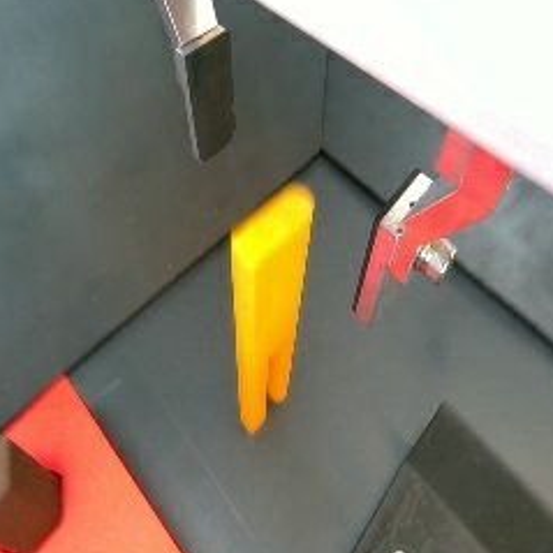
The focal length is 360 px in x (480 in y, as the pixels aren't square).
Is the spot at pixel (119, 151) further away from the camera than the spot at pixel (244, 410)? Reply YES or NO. YES.
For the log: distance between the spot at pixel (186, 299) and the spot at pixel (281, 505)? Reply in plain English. Somewhere around 14.7 cm.
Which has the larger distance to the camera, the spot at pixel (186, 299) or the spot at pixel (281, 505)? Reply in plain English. The spot at pixel (186, 299) is more distant.
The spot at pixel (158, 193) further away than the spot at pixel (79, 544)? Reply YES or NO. YES.
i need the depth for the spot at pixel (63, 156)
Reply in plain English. About 26.0 cm.
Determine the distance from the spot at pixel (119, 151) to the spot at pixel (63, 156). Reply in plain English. It's about 3.9 cm.
